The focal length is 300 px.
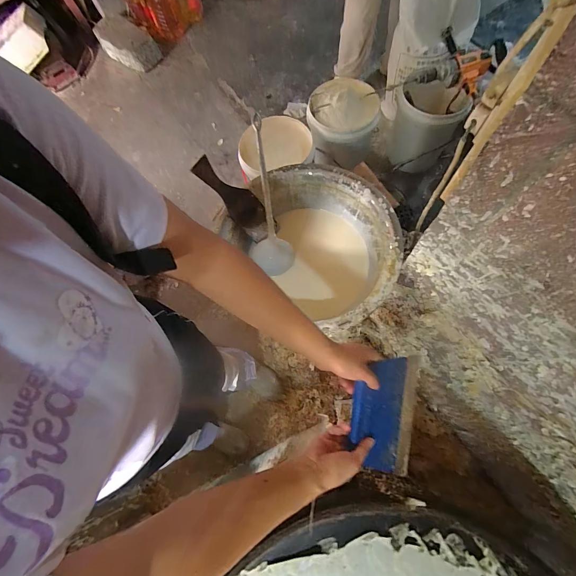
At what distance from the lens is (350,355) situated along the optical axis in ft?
1.42

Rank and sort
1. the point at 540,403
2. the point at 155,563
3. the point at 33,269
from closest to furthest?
the point at 33,269 → the point at 155,563 → the point at 540,403

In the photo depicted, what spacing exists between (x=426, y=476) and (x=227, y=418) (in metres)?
0.73

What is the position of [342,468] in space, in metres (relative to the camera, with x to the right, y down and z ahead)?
(0.077, 0.248, 0.406)

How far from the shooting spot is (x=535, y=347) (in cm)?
43.1

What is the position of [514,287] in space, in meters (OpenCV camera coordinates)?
(0.316, -0.001, 0.404)

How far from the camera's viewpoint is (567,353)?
39.3cm

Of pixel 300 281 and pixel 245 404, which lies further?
pixel 245 404

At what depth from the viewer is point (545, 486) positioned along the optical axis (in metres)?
0.66

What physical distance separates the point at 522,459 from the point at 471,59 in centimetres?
136.9

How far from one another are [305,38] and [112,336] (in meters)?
2.19

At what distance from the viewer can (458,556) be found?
402 mm

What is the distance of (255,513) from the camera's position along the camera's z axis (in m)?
0.33

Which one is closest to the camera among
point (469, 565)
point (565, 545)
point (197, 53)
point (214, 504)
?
point (214, 504)

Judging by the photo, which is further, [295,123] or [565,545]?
[295,123]

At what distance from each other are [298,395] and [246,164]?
917 millimetres

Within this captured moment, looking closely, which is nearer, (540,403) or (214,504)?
(214,504)

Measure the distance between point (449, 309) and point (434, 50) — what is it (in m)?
1.29

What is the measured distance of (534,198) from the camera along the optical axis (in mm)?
306

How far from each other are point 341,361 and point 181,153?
1.69 m

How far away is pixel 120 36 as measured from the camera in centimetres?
170.6

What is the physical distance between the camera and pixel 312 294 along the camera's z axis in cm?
75.0

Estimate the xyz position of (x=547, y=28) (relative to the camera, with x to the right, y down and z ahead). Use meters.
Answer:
(0.233, -0.232, 0.257)
